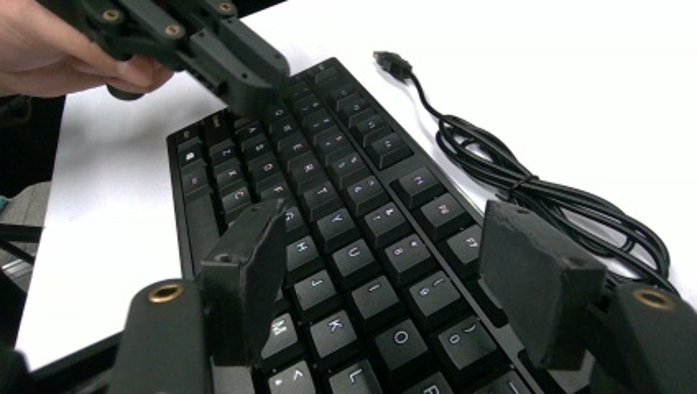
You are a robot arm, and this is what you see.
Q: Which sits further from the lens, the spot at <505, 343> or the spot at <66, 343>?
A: the spot at <66, 343>
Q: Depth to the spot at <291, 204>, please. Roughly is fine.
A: 17 centimeters
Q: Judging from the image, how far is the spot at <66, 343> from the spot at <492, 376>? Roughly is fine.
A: 19 centimeters
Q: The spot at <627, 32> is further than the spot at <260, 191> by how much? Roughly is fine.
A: 5 centimeters
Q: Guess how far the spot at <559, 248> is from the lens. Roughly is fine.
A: 7 centimeters
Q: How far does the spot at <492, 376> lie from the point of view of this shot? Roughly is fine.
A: 11 centimeters
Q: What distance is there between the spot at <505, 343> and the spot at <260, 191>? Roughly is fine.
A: 13 centimeters
